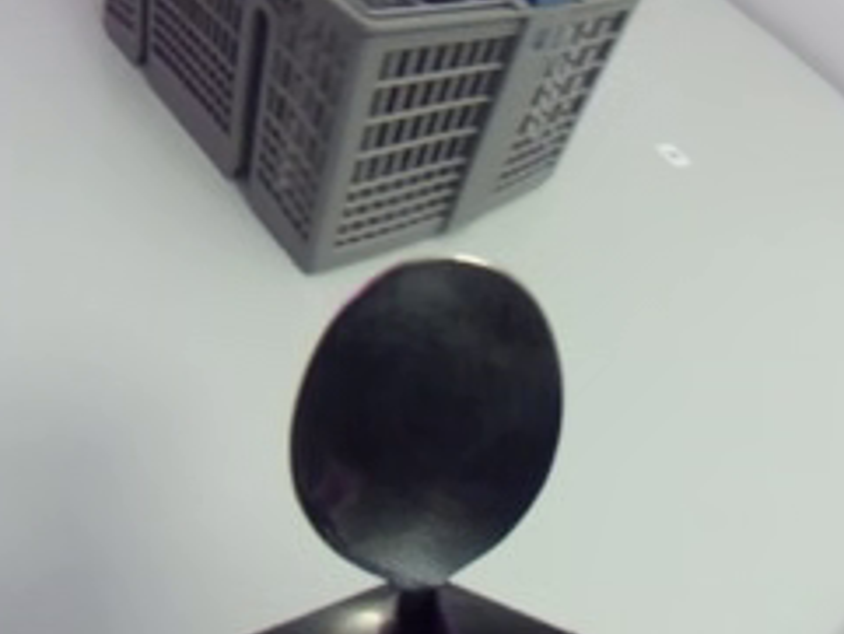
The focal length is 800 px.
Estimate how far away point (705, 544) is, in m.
0.285
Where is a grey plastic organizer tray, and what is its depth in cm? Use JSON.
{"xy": [376, 85], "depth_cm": 23.6}
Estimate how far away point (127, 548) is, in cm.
23.2
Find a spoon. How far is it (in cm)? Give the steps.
Pixel: (425, 436)
Edge pixels: (357, 562), (501, 274)
Span in pixels = sqrt((501 - 357)^2 + (562 - 274)^2) = 322 px
Real span: about 3.7 cm
Distance from the camera = focal length * real span / span in pixels = 800 * 3.7 / 322 = 9.2 cm
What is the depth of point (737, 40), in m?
0.555
